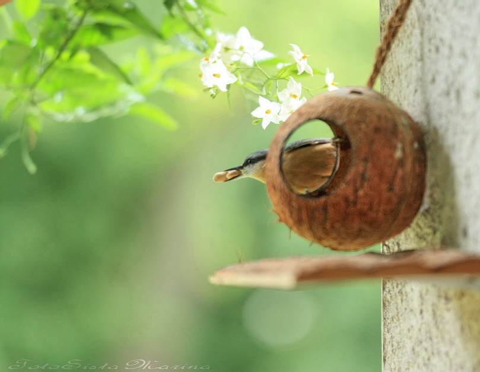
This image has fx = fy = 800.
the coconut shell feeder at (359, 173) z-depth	47.9 cm
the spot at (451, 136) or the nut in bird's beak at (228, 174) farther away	the nut in bird's beak at (228, 174)
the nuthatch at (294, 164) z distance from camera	55.5 cm
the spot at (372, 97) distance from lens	49.6 cm
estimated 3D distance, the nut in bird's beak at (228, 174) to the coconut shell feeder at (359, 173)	15.2 cm
